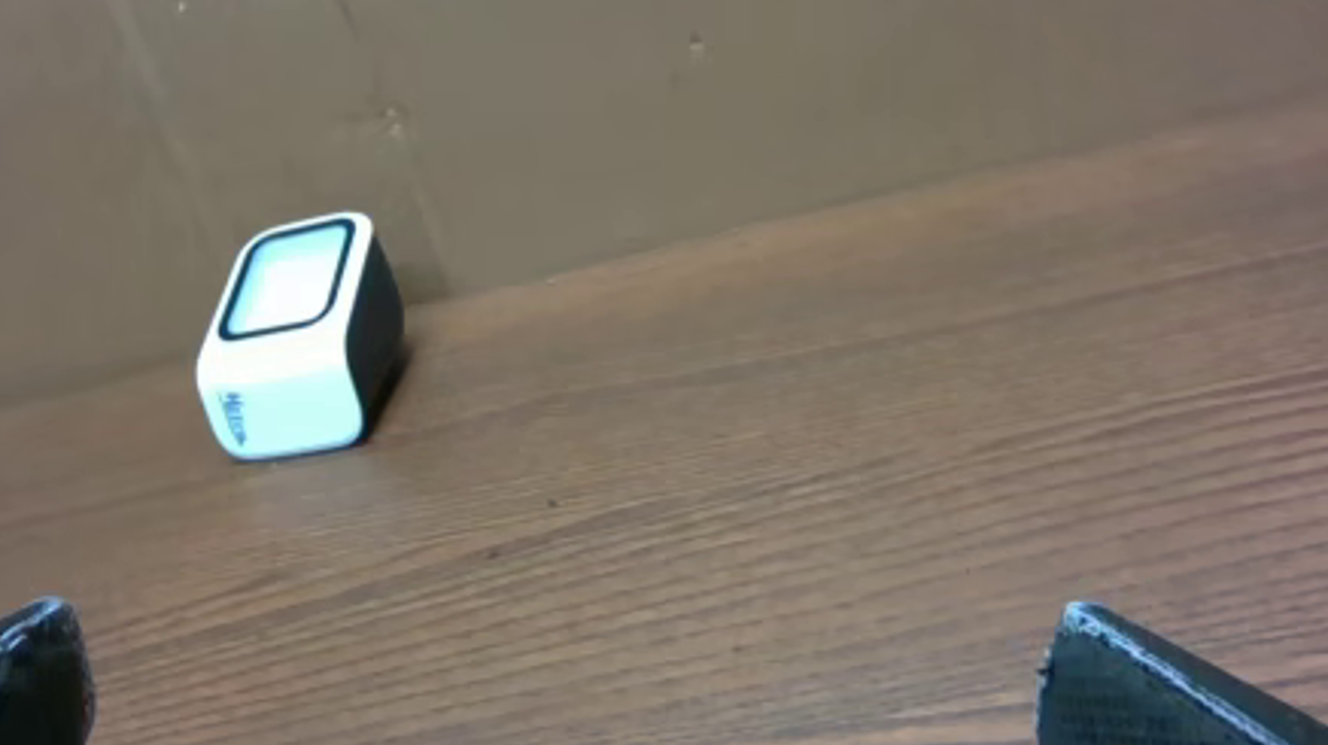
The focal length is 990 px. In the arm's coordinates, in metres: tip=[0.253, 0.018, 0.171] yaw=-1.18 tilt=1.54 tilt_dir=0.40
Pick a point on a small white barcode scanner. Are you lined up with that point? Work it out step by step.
Small white barcode scanner: at (302, 345)
Where the gripper would land if lowered vertically: below the picture
Offset right in the picture ≈ -0.178 m
Offset up in the picture ≈ 0.373 m
Picture right, in the arm's axes = (cos(yaw), sin(yaw)) = (cos(-1.18), sin(-1.18)) = (0.381, -0.925)
Picture up, in the arm's axes = (-sin(yaw), cos(yaw)) = (0.925, 0.381)
Move = offset right × picture right + offset up × picture up = -0.178 × (0.381, -0.925) + 0.373 × (0.925, 0.381) = (0.277, 0.307) m
Target = tip + move = (0.253, 0.018) + (0.277, 0.307) = (0.530, 0.325) m
Length of the move = √(0.277² + 0.307²) = 0.413 m
Lined up (within 0.02 m)? 0.413 ≥ 0.02, so no
